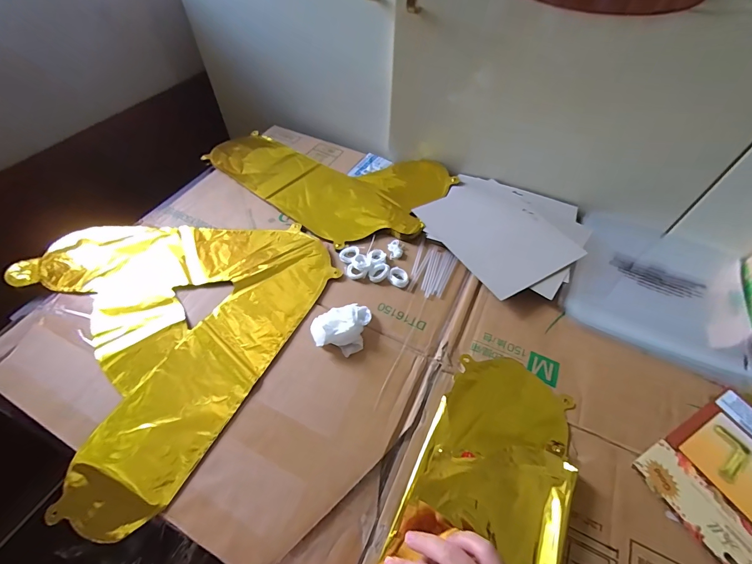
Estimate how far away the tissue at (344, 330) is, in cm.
40.2
